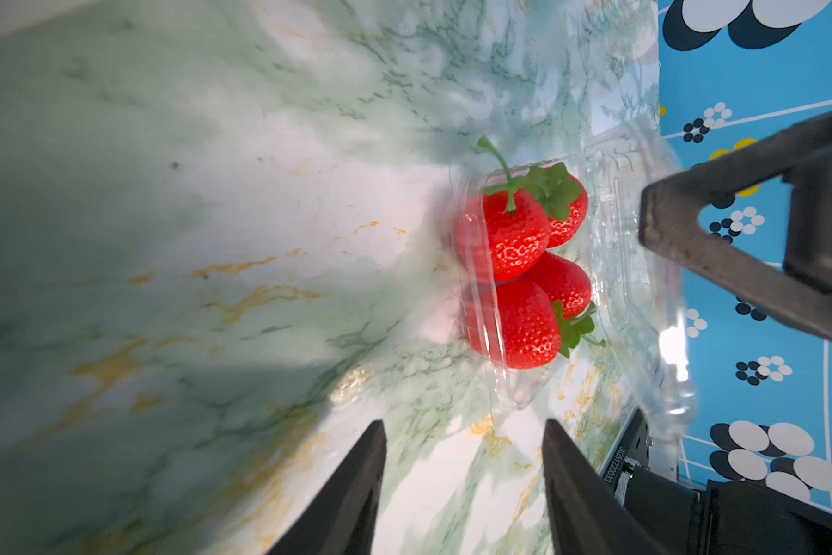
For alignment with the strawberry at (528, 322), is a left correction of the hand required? nope
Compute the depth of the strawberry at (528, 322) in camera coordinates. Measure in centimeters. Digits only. 14
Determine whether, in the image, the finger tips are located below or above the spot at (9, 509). above
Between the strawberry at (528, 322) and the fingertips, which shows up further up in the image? the strawberry at (528, 322)
